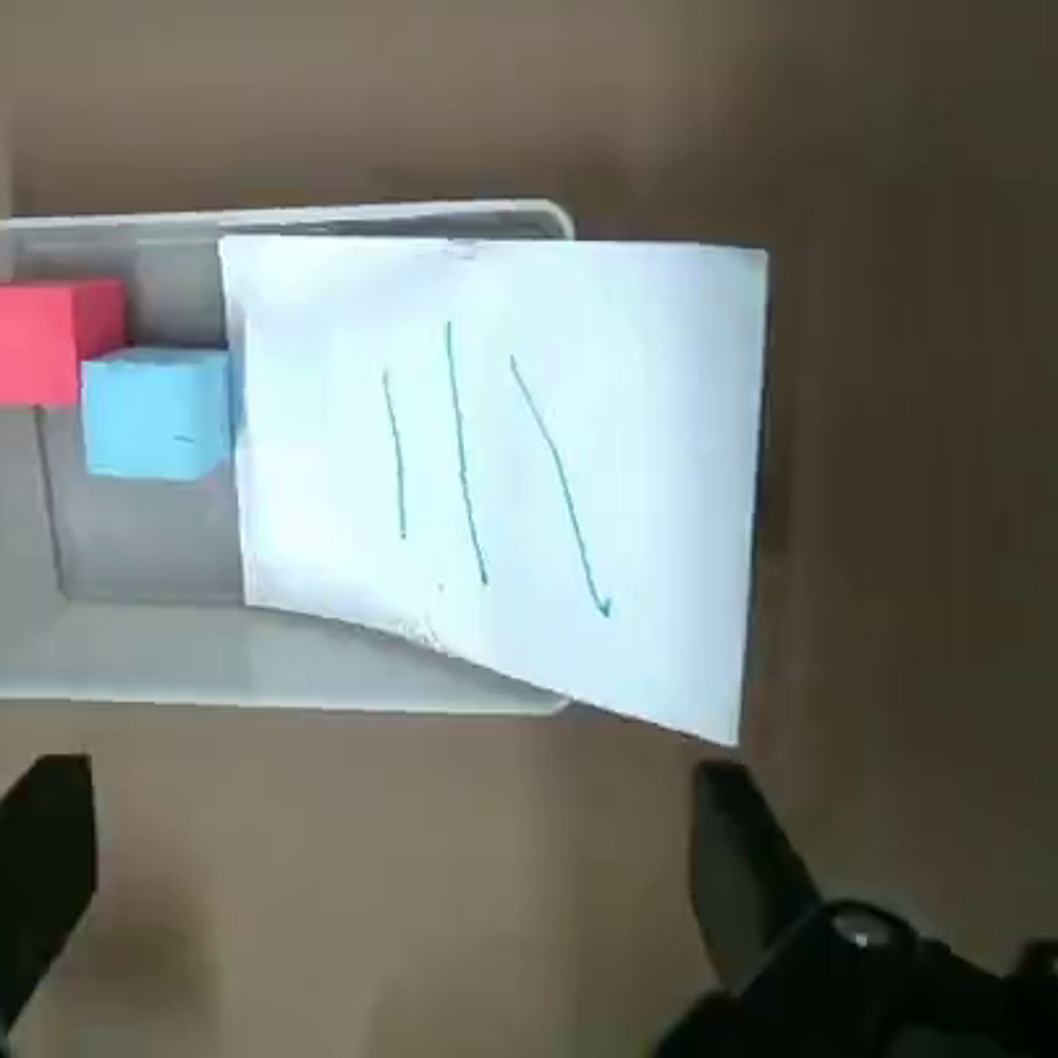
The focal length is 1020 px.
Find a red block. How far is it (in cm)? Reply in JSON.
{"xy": [24, 331], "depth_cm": 51.2}
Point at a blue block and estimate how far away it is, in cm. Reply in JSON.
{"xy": [153, 401], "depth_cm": 51.5}
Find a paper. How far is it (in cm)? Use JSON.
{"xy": [496, 454], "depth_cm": 48.3}
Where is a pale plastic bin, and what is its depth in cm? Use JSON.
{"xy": [85, 587], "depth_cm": 61.2}
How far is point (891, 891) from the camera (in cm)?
59.4
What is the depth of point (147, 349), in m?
0.557
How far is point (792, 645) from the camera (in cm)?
56.5
